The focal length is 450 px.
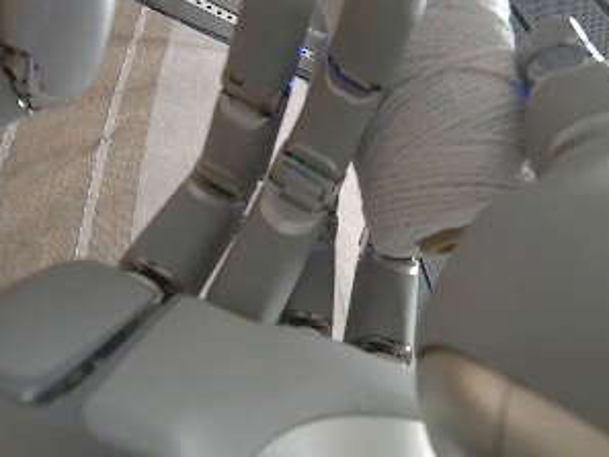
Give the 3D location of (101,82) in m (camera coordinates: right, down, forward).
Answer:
(-0.322, -0.216, 0.746)

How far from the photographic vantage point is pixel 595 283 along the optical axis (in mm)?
49

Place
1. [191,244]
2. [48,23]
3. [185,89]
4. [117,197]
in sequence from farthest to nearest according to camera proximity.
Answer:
[185,89], [117,197], [48,23], [191,244]

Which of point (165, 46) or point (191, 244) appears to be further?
point (165, 46)

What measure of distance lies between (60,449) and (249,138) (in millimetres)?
69

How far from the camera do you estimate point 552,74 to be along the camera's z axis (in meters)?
0.096

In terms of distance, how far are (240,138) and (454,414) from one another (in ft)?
0.238

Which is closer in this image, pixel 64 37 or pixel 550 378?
pixel 550 378

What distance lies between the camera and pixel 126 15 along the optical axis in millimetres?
878

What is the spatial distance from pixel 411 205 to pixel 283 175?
31mm

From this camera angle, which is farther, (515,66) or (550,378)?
(515,66)

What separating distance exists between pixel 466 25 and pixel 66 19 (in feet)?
0.559

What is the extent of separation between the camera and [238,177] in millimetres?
108

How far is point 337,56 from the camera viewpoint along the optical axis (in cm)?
9.4

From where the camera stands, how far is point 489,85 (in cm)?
10.3

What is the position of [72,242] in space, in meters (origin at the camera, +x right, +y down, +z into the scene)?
(-0.278, 0.015, 0.572)

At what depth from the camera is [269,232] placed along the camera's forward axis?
10.1cm

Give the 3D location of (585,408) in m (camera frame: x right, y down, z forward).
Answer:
(0.029, 0.017, 0.045)

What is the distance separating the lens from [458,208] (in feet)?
0.337

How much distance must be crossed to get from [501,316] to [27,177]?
2.156 feet

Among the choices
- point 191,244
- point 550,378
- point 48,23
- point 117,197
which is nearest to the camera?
point 550,378

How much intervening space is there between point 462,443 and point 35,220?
2.012 ft

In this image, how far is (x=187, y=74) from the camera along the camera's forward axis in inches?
34.14
